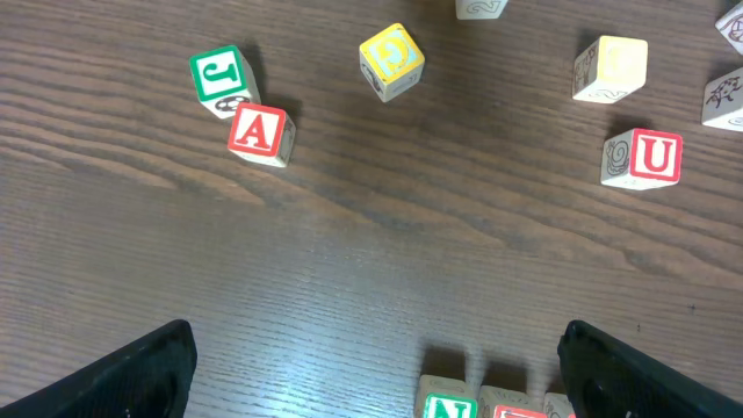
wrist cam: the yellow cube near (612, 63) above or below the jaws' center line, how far Up 5.2 centimetres
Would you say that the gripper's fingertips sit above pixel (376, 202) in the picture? No
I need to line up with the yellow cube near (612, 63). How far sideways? Right 14.5 centimetres
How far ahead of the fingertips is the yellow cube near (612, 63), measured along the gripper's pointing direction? 17.2 centimetres
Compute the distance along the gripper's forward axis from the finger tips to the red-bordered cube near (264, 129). 15.0 centimetres
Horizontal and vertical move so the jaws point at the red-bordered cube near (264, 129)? Left 6.5 centimetres and up 1.7 centimetres
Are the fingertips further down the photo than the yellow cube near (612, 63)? Yes
